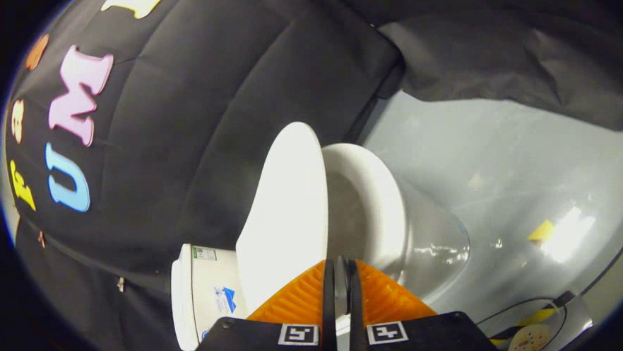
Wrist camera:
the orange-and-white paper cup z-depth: Not in view
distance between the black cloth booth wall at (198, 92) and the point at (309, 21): 0.475 metres
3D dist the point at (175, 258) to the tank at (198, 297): 0.760 metres
